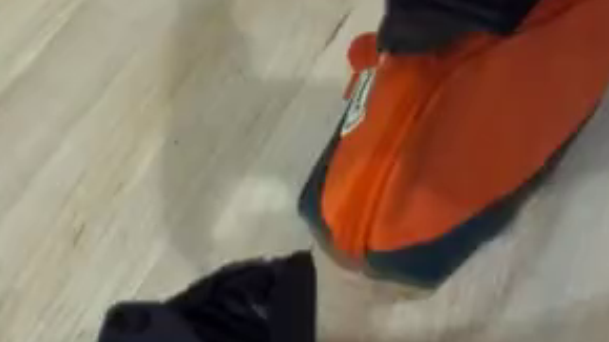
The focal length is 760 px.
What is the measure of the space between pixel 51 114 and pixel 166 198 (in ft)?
0.266

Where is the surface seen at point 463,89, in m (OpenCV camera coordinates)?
(0.060, -0.031, 0.290)

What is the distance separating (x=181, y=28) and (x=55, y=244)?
0.141 metres

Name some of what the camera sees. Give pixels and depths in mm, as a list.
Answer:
- bag (496, 124): 309 mm

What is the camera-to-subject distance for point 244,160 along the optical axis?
1.243 ft

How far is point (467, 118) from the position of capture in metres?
0.298

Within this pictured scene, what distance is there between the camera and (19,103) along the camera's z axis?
401 millimetres

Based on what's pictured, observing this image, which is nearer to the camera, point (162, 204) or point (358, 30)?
point (162, 204)

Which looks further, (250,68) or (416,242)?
(250,68)

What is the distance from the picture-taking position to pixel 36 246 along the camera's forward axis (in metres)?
0.356

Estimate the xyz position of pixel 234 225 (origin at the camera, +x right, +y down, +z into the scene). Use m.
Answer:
(-0.033, 0.026, 0.359)

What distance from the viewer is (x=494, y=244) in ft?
1.156

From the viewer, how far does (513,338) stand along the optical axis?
32.7 cm

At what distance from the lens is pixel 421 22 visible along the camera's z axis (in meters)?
0.231

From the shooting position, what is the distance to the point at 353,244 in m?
0.316

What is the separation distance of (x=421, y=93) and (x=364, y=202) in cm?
5.0

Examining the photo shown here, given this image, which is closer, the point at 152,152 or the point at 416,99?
the point at 416,99

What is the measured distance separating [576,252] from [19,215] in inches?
10.29
